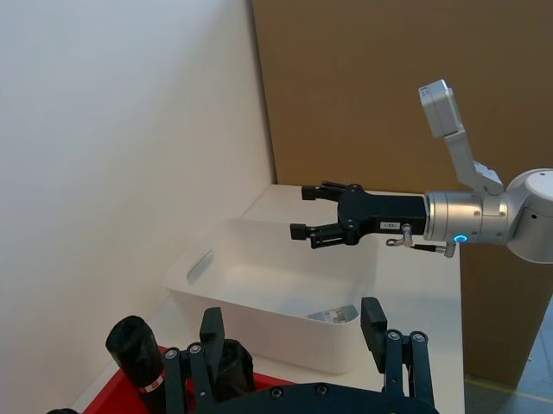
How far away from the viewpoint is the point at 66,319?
0.454 metres

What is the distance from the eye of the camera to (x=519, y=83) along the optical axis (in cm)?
69.0

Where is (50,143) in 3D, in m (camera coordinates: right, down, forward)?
(-0.282, -0.073, 0.419)

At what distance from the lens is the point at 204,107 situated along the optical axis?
70.2cm

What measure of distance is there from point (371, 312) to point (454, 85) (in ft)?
2.375

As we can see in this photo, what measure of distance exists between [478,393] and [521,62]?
972mm

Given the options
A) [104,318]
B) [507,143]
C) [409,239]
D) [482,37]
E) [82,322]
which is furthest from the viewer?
[507,143]

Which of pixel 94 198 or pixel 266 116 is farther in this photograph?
pixel 266 116

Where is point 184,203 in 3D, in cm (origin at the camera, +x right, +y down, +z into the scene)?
(-18.3, 0.4, 66.6)

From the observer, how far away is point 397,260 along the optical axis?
0.669 m

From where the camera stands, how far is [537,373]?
3.609ft

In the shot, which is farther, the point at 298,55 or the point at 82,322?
the point at 298,55

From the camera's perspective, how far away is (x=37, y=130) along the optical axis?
0.404 m

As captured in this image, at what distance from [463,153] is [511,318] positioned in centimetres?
88.0

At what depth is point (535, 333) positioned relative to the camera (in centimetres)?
94.8

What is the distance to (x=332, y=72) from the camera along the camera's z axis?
81.6cm

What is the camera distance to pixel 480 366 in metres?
1.071

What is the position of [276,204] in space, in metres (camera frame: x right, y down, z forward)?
(-0.003, 0.008, 0.911)

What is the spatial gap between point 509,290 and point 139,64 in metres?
1.034

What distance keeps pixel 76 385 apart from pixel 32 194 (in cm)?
27.7

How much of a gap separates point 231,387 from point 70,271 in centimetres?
28.5

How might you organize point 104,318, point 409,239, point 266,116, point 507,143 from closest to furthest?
point 409,239 → point 104,318 → point 507,143 → point 266,116

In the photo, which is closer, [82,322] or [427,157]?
[82,322]
